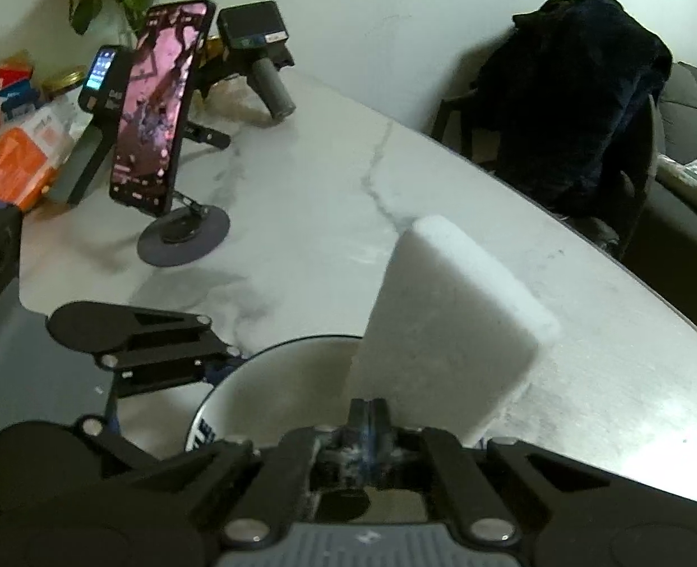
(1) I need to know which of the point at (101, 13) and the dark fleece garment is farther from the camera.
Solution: The dark fleece garment is the farther one.
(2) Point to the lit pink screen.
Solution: (153, 105)
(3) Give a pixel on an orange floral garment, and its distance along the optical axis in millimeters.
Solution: I don't see the orange floral garment anywhere in the frame.
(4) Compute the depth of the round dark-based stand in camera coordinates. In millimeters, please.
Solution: Its depth is about 352 millimeters.
